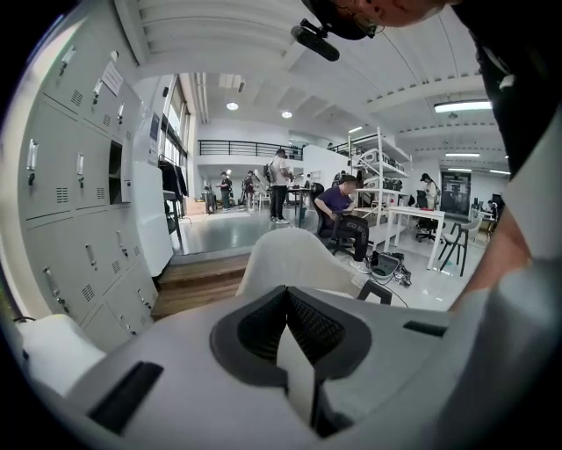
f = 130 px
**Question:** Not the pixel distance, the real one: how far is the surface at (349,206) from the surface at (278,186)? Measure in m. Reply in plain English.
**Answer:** Best guess: 1.51 metres.

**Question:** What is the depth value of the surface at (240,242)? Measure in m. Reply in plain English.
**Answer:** Estimated at 1.76 metres.

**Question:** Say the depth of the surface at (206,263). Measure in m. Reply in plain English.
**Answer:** The camera is 1.36 metres from the surface at (206,263).

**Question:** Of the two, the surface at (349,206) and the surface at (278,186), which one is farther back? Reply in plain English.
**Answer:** I think the surface at (278,186).

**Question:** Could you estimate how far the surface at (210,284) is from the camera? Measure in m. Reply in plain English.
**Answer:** Maybe 1.13 metres.

